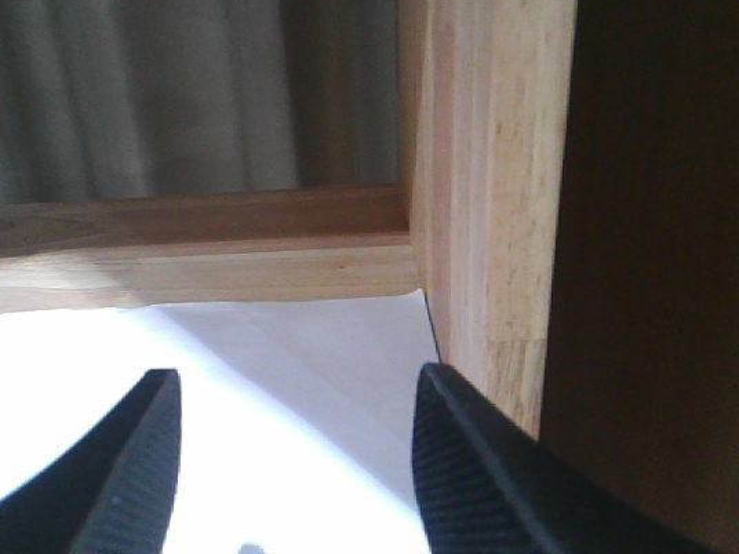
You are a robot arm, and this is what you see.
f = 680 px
What distance lies between the paper at (272, 352) and the tips of the gripper? -> 178 millimeters
